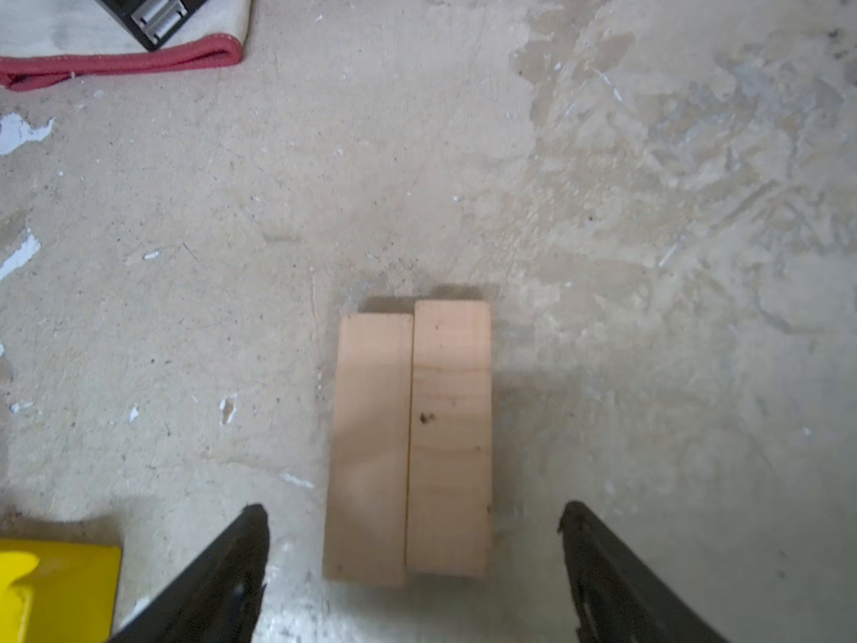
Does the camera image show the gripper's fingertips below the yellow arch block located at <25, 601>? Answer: no
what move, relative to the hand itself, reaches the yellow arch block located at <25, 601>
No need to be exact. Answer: 4 inches to the left / 1 inch down / 0 inches back
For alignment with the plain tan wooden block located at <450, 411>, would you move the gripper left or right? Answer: right
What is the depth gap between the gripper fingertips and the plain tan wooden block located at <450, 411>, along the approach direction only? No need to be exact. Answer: roughly 1 inch
